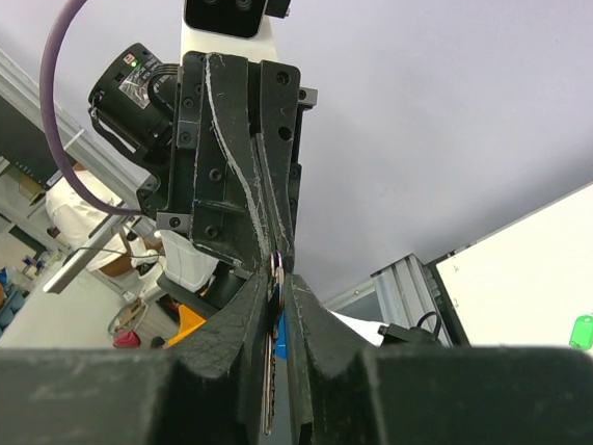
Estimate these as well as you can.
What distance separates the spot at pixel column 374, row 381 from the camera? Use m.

0.034m

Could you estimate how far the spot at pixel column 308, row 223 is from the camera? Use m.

0.725m

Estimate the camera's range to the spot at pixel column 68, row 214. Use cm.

132.9cm

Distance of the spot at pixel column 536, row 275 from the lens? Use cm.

59.2cm

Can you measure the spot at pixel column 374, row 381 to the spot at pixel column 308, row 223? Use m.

0.691m

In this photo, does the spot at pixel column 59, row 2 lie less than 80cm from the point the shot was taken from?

yes

